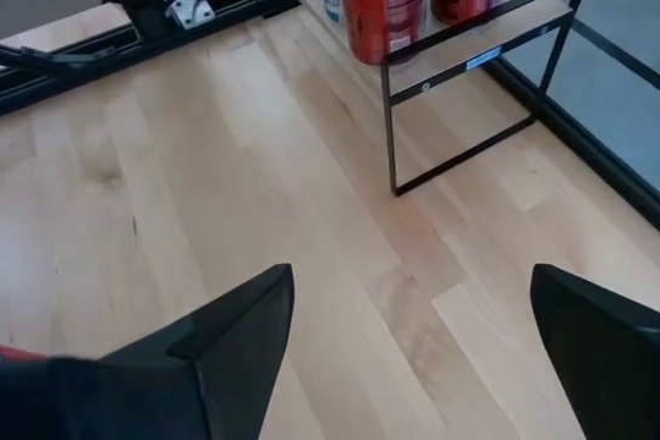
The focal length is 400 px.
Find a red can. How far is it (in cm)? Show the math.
Location: (383, 20)
Edge pixels: (348, 32), (419, 32)
Size in the image = 419 − 348 = 71 px
Real size ≈ 5.6 cm
Depth = focal length × real size / size in the image = 400 × 5.6 / 71 = 31.5 cm
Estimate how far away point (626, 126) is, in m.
1.489
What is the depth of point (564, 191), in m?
0.436
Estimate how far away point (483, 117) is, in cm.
49.4
